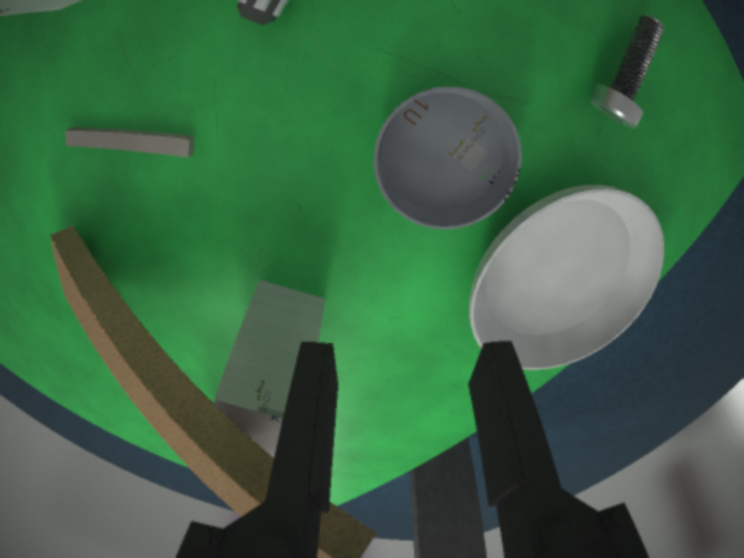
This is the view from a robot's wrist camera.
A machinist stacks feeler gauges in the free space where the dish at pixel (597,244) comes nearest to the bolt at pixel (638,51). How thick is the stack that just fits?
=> roughly 2.8 centimetres
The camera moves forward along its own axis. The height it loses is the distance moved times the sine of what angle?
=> roughly 53°
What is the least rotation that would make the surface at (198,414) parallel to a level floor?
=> roughly 90°
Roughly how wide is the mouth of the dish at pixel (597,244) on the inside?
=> roughly 11.2 centimetres
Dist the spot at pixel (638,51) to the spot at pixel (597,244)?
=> roughly 10.0 centimetres
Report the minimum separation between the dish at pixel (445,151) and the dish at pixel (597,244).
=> roughly 1.0 centimetres
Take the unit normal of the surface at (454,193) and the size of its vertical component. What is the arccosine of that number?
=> roughly 0°
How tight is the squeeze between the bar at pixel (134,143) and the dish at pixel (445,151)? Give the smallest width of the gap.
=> roughly 7.7 centimetres
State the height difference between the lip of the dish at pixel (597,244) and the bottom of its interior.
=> roughly 1.7 centimetres
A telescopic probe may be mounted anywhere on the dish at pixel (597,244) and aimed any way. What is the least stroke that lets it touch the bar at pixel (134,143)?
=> roughly 13.5 centimetres
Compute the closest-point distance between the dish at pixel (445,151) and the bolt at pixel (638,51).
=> roughly 3.9 centimetres
